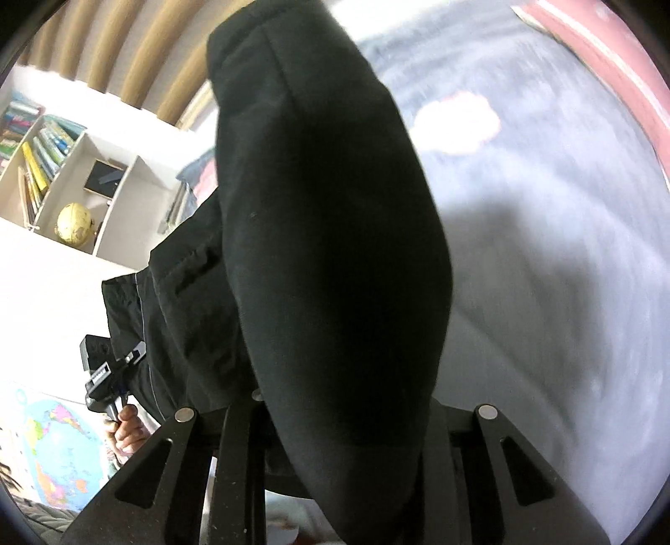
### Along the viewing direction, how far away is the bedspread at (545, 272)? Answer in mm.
About 216 mm

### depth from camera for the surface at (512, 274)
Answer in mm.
About 243 mm

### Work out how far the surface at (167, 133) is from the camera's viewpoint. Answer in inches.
About 32.5 in

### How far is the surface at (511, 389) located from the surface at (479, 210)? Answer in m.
About 0.219 m

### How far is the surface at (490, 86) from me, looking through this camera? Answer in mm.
About 286 mm

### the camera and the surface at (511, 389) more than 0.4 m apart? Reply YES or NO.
NO

